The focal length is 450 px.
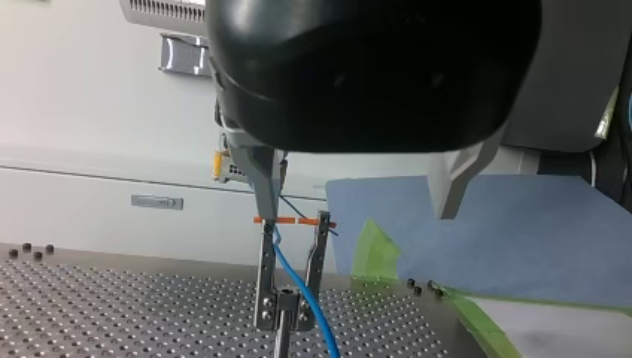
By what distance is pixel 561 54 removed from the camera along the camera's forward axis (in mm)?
1092

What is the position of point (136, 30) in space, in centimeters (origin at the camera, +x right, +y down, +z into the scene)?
(-51.6, -45.4, 127.1)

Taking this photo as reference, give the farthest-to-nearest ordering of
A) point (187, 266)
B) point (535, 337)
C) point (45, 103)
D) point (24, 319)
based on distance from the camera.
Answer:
1. point (45, 103)
2. point (187, 266)
3. point (535, 337)
4. point (24, 319)

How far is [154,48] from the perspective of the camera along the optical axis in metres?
1.282

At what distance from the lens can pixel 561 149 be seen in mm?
1119

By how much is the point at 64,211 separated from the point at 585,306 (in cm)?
106.3

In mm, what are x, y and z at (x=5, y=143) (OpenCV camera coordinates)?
(-884, -138, 1269)

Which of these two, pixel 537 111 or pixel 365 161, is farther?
pixel 365 161

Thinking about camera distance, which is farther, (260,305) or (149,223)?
(149,223)

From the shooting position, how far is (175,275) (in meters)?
0.576

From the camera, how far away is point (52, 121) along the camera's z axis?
1.274 m

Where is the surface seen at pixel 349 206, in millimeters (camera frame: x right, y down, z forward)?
(62, 29, 997)

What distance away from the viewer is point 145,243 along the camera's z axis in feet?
3.559

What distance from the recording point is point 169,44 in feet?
4.142

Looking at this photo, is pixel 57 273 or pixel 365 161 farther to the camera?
pixel 365 161

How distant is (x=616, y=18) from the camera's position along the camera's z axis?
3.396ft

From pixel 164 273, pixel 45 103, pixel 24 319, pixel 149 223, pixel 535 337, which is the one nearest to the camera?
pixel 24 319

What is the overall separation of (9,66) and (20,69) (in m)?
0.029

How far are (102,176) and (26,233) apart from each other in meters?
0.220

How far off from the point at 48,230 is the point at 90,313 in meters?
0.734

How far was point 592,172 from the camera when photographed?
111.8 centimetres

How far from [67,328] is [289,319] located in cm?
28.4

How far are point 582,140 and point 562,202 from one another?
0.592 ft
